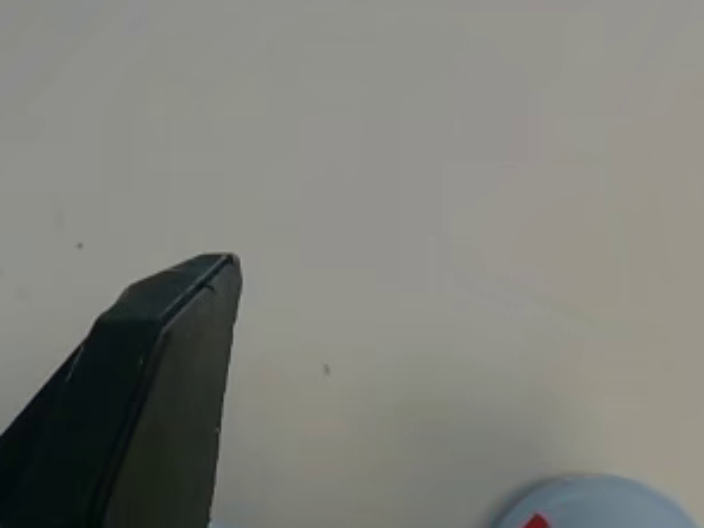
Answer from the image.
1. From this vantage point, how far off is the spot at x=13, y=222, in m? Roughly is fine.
Approximately 0.30 meters.
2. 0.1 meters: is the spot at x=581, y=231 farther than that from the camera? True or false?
true
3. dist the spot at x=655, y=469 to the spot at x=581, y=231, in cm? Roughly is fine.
Looks like 7 centimeters.
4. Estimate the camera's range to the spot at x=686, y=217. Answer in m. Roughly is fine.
Looks like 0.25 meters.
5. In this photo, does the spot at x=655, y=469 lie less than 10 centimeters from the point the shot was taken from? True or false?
false
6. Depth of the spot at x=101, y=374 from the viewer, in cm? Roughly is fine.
Roughly 10 centimeters from the viewpoint.
